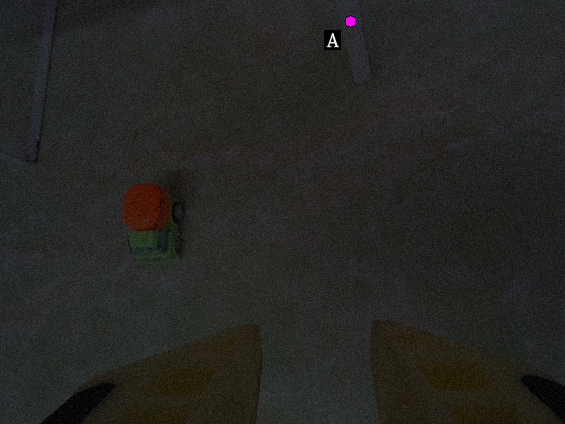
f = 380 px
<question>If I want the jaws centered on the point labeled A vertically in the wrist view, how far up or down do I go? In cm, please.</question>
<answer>Up by 7.3 cm</answer>
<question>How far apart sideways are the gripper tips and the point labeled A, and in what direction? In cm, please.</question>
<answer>Right by 2.0 cm</answer>
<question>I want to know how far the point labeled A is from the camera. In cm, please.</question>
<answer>19.8 cm</answer>
